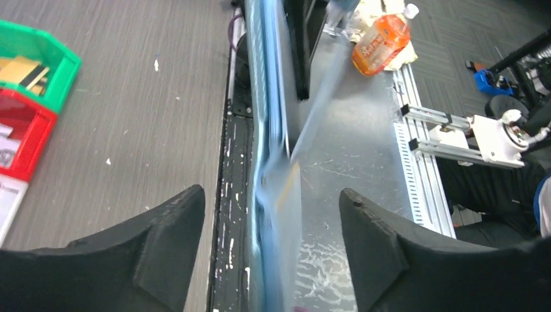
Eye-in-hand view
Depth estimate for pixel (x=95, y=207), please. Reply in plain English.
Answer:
From where the picture was taken, pixel (x=95, y=207) is about 17.8 inches away.
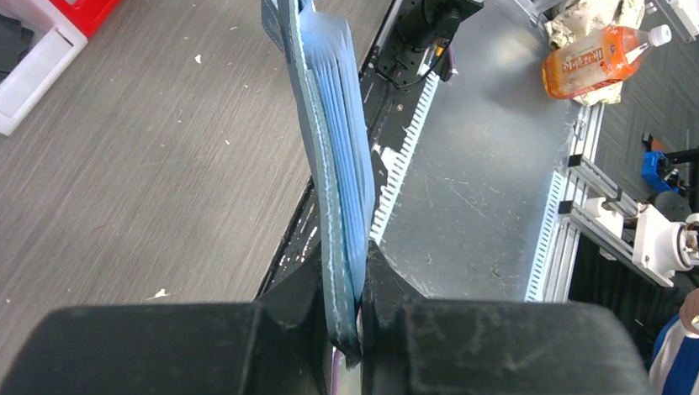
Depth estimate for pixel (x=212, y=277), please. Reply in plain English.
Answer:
From where the picture was taken, pixel (x=212, y=277) is about 16.7 inches away.
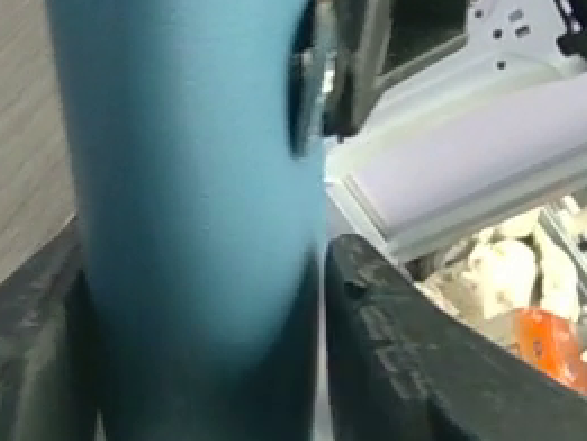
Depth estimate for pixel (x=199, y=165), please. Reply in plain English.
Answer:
From where the picture was taken, pixel (x=199, y=165) is about 3.9 inches away.
